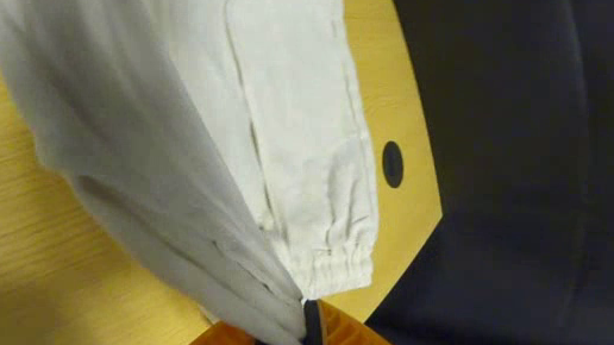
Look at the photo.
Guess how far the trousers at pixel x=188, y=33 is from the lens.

201 mm.

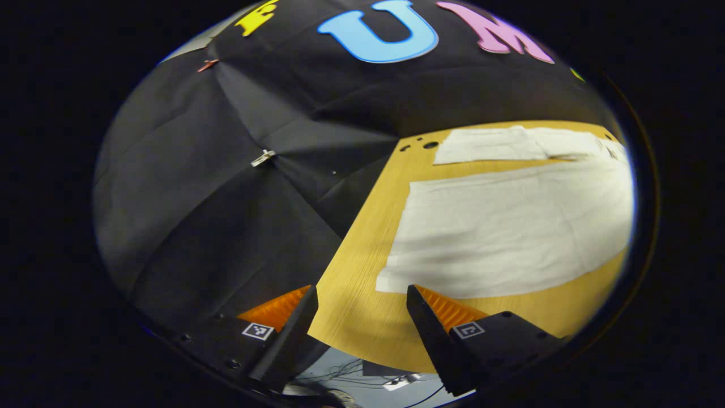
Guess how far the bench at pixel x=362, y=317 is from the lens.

211 mm.

